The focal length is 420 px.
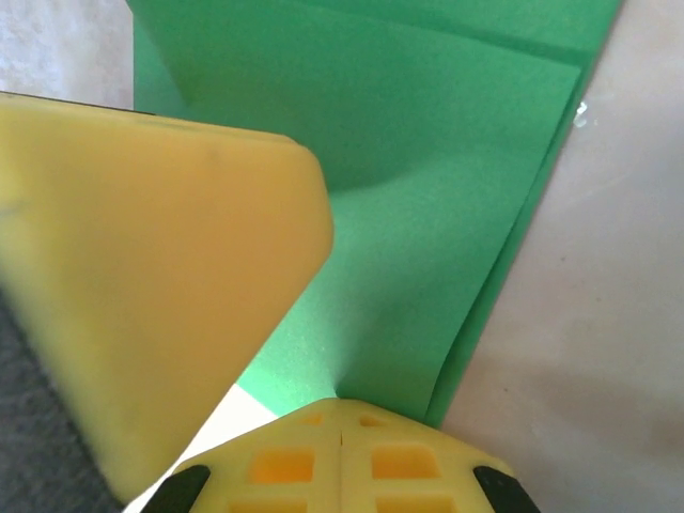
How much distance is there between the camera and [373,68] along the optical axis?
0.207 feet

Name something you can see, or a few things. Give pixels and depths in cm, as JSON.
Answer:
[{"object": "paper", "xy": [428, 214], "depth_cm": 6.5}]

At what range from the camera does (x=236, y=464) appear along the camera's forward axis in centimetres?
6.4

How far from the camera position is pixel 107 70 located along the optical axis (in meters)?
0.11

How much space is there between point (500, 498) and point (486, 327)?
0.077 feet

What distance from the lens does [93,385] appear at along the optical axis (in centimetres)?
3.2

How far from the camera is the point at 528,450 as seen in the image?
0.07 meters

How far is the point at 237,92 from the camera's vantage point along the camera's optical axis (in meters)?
0.08

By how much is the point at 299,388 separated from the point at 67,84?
110 millimetres

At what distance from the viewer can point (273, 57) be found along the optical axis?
0.240ft

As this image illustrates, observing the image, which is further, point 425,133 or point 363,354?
point 363,354

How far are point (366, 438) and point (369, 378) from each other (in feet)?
0.04

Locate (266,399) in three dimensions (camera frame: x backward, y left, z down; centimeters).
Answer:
(-10.5, 1.9, 3.5)

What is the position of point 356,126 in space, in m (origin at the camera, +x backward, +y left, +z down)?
(-0.067, -0.002, -0.022)

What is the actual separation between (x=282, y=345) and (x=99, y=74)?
86mm

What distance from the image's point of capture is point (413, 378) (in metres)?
0.08

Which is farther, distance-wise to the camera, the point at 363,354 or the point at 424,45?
the point at 363,354
